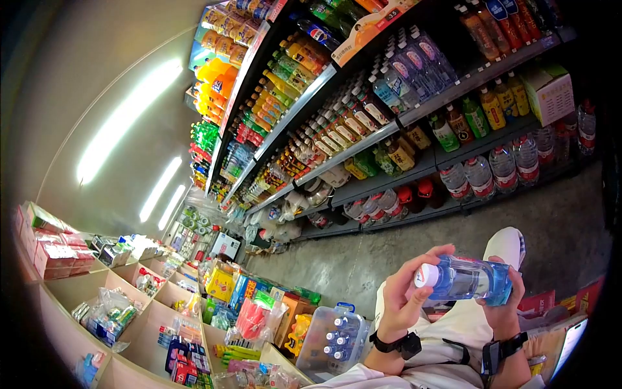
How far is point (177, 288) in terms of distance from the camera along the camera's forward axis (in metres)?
1.512

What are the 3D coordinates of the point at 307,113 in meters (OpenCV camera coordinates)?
(-0.047, -0.502, 1.297)

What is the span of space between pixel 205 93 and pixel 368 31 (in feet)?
3.168

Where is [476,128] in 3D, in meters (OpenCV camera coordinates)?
(0.748, -0.272, 0.669)

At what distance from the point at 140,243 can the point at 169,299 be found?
666mm

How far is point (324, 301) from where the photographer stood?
70.85 inches

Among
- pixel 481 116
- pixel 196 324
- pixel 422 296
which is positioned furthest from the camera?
pixel 196 324

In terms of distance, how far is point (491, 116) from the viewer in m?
0.591

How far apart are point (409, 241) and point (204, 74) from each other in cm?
183.3

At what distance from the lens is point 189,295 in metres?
1.612

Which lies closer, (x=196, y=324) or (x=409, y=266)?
(x=409, y=266)

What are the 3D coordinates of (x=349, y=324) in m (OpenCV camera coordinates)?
(0.156, 0.606, 0.720)

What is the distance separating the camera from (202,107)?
42.90 inches

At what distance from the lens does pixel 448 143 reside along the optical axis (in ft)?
2.609

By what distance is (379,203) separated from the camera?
142.0 centimetres

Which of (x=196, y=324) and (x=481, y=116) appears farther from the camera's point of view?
(x=196, y=324)

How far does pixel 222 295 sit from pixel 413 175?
195.6 centimetres

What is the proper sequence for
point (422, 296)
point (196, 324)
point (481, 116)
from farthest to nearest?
point (196, 324) > point (481, 116) > point (422, 296)

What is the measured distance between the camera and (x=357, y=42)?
20.69 inches

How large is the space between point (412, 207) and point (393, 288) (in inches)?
48.53

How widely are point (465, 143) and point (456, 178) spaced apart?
0.254 meters

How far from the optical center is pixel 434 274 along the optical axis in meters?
0.187
